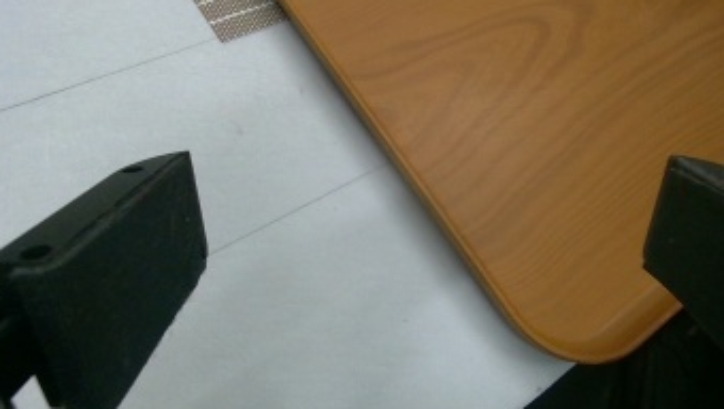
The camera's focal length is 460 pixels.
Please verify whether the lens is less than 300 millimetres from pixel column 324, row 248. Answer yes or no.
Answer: yes
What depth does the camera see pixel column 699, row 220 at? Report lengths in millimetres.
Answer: It's 72 millimetres away.
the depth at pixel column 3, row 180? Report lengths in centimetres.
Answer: 17.5 centimetres or so.
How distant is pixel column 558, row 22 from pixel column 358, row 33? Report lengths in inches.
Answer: Approximately 4.2 inches.
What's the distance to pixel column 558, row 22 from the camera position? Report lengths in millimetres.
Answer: Close to 237 millimetres.
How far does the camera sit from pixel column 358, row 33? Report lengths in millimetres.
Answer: Somewhere near 219 millimetres.
